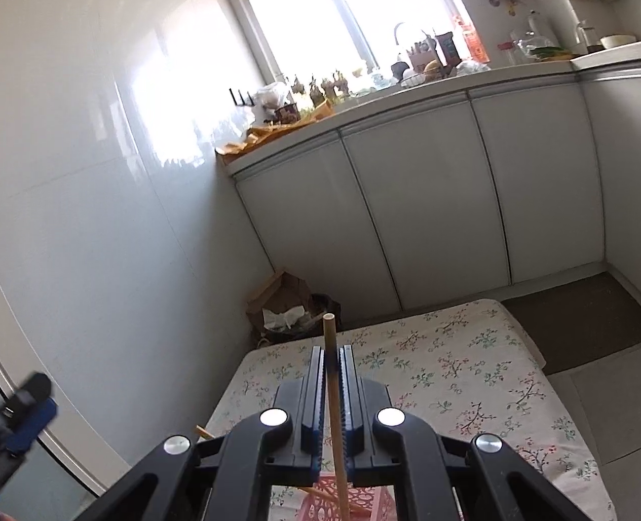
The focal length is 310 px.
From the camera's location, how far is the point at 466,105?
729 millimetres

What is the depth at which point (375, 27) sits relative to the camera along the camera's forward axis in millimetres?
1209

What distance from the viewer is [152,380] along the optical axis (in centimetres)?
54.9

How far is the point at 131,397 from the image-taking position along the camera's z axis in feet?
1.60

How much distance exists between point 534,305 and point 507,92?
0.69 meters

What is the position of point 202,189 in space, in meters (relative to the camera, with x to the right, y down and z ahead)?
(-0.347, -0.213, 0.864)

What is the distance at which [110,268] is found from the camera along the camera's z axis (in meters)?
0.53

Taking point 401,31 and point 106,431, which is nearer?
point 106,431

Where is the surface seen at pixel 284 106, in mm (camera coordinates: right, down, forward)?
(-178, -745, 1374)

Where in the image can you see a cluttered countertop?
(389,91)

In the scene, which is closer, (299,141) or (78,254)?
(78,254)

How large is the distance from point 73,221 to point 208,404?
0.51m

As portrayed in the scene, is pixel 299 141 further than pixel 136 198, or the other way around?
pixel 299 141

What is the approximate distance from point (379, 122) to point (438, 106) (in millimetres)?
177

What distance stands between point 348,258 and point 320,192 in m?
0.23

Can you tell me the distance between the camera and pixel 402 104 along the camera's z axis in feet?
2.54

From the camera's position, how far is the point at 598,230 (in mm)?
729

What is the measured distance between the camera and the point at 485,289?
3.066 feet
